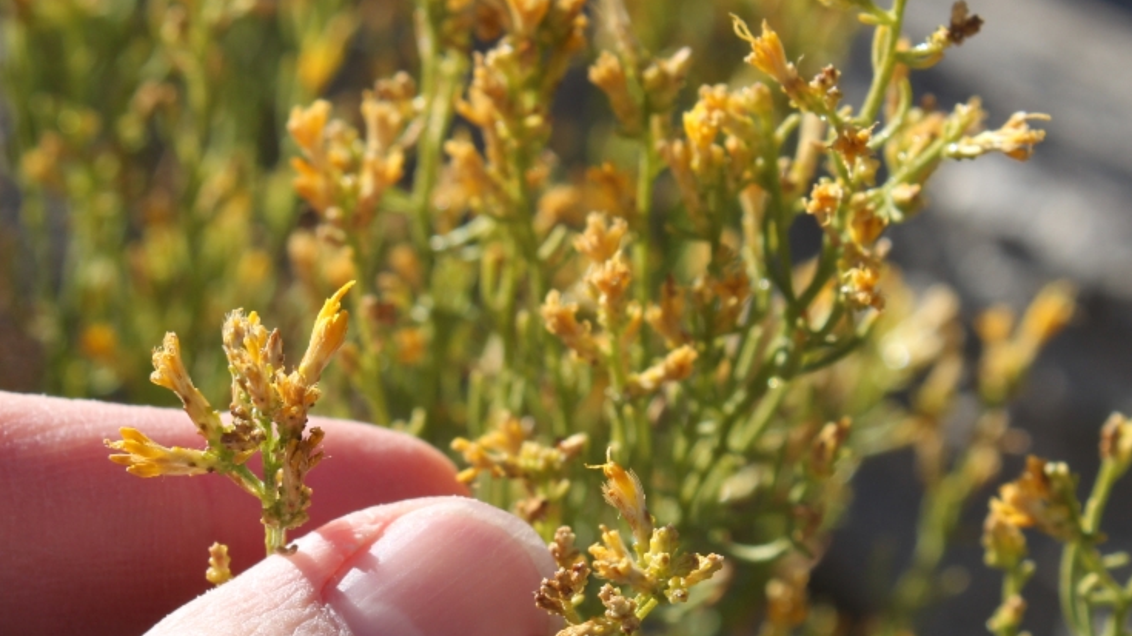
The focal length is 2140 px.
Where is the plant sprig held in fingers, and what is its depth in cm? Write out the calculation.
Pixel: (250, 422)
Edge pixels: (208, 578), (345, 285)
Span in pixels = √((345 - 208)² + (578 - 285)²) = 323 px
Physical span ≈ 2.0 cm
Depth = focal length · physical span / span in pixels = 2140 · 2.0 / 323 = 13.3 cm
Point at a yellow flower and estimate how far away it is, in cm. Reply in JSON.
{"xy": [157, 458], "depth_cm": 13.5}
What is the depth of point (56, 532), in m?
0.184
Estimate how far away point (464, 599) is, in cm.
14.8
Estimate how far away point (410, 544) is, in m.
0.151
